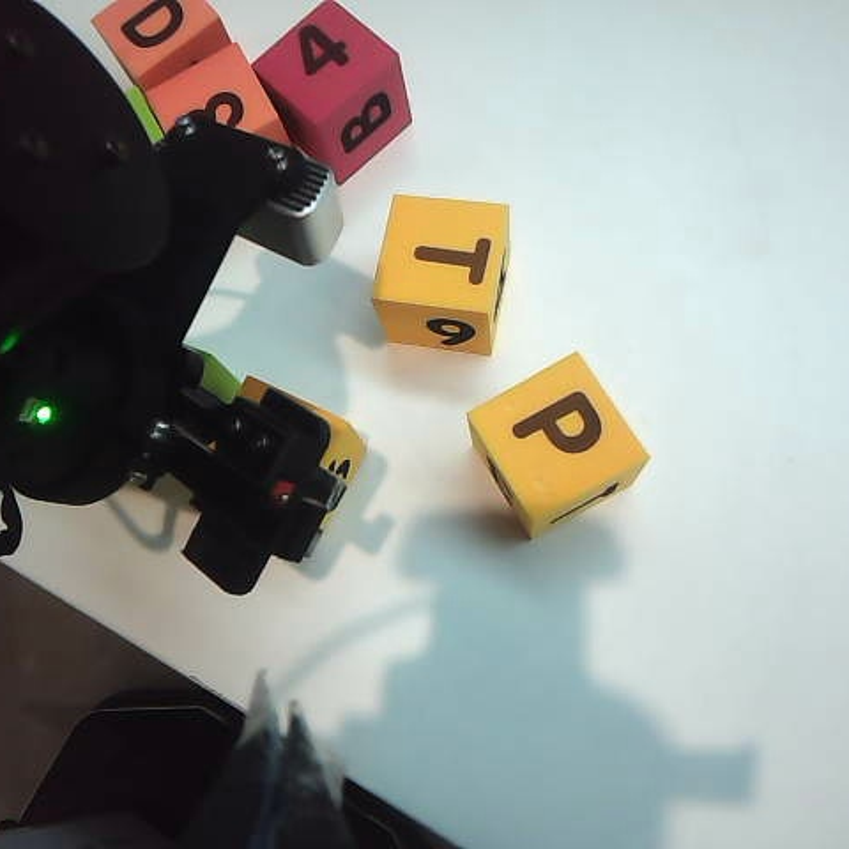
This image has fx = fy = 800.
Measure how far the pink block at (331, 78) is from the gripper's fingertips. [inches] I estimate 13.2 inches.
